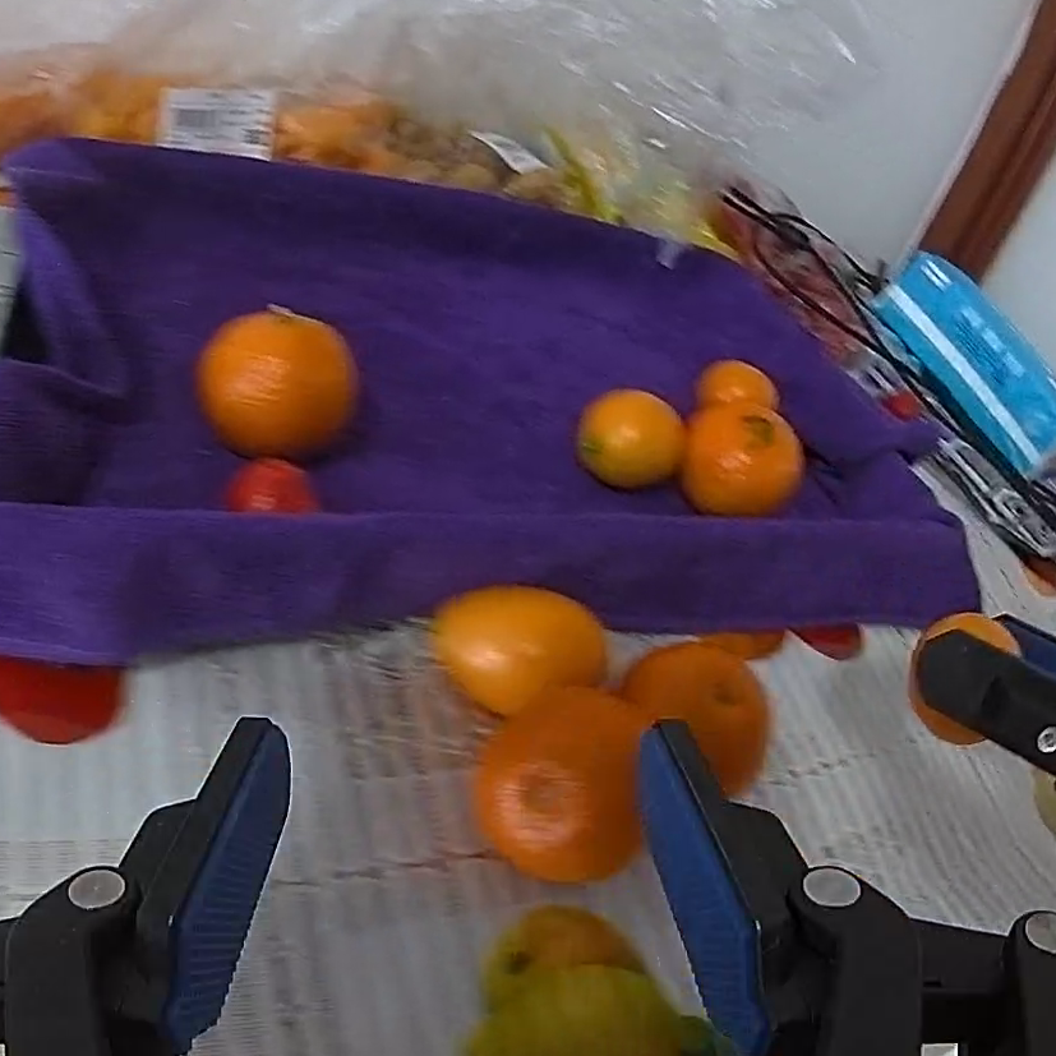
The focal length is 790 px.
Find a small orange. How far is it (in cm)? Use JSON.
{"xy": [692, 683], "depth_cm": 17.5}
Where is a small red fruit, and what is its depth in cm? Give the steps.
Pixel: (267, 487)
Edge pixels: (229, 485), (310, 485)
Size in pixels = 310 − 229 = 81 px
Real size ≈ 2.0 cm
Distance = focal length × real size ÷ size in pixels = 790 × 2.0 ÷ 81 = 19.5 cm
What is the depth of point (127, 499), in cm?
19.1
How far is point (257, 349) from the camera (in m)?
0.198
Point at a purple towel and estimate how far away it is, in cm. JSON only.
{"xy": [61, 521], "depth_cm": 14.1}
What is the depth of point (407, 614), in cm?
18.7
